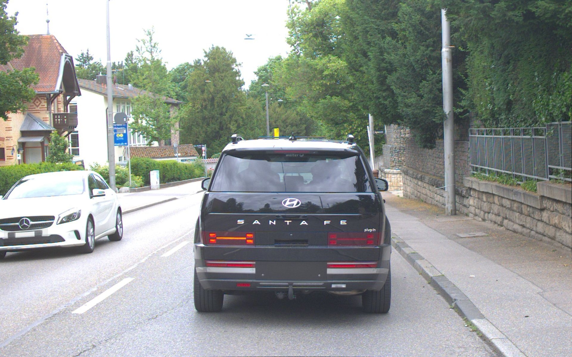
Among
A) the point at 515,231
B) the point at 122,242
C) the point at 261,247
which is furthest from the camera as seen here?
the point at 122,242

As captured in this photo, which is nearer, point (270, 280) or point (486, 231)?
point (270, 280)

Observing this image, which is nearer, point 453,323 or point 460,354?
point 460,354

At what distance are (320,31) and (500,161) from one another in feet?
133

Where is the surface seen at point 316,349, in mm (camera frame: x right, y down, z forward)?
(269, 1428, 8416)

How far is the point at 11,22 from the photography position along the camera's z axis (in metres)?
30.2

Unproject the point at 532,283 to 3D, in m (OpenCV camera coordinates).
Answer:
(2.79, 1.21, 11.45)

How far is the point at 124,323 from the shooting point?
9.48 m

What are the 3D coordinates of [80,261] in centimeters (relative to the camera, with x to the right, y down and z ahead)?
(-323, 136, 1620)

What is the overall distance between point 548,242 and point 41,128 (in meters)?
57.9

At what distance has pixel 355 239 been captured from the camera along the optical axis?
8.87 meters

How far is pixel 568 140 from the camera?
1454 centimetres

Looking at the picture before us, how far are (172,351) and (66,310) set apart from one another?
7.56ft

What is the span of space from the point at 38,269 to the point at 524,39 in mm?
7775

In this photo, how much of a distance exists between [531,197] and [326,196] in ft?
27.7

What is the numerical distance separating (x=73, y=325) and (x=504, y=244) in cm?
870

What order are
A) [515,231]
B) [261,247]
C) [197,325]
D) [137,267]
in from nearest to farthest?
[261,247] → [197,325] → [137,267] → [515,231]

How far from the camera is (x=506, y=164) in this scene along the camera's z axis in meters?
19.3

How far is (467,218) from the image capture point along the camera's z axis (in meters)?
22.5

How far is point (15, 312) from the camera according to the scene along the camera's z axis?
10.4m

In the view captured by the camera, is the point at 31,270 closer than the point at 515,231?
Yes

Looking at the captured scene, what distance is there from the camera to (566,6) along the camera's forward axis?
12547 millimetres

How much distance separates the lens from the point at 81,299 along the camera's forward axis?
436 inches
